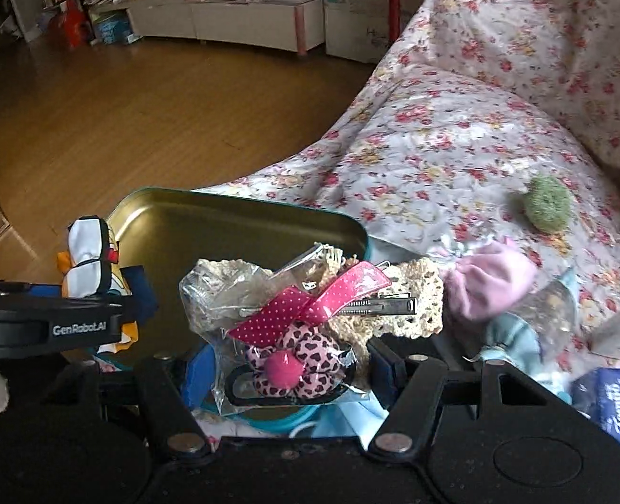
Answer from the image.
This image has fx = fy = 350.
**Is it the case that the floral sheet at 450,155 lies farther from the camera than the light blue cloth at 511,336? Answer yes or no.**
yes

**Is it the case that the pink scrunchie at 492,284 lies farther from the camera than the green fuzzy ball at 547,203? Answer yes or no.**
no

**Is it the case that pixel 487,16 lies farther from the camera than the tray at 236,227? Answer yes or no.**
yes

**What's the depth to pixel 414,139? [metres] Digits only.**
0.440

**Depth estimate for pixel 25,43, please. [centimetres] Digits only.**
285.4

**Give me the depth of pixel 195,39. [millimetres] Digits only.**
1766

